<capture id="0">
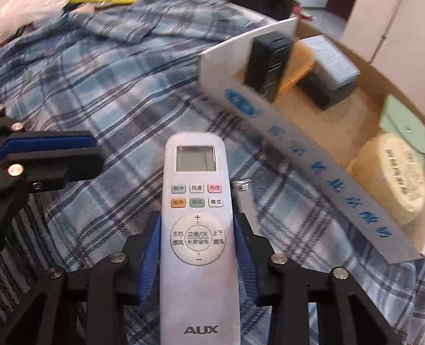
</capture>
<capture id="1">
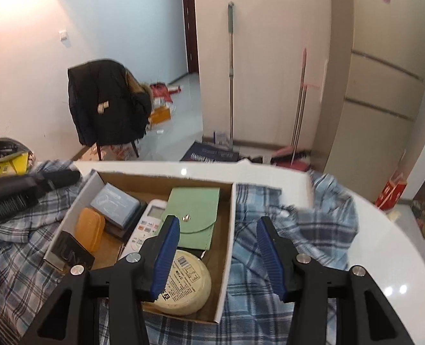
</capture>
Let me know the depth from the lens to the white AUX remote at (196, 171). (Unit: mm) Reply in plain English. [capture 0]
Roughly 131 millimeters from the viewpoint.
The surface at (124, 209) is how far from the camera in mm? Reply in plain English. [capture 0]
Estimated at 131 millimeters.
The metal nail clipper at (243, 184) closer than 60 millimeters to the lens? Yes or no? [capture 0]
No.
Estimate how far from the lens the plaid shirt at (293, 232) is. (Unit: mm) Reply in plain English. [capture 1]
It's about 236 millimeters away.
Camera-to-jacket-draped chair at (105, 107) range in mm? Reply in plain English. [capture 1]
1165 millimeters or so.
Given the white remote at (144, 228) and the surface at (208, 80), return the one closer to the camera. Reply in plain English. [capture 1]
The white remote at (144, 228).
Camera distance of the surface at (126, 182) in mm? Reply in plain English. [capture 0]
140 millimeters.
